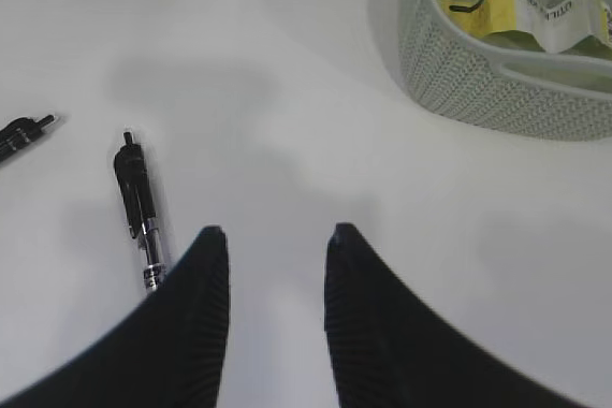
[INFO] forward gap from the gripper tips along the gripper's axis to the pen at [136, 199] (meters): 0.135
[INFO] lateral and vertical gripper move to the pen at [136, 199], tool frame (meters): left 0.069; down 0.072
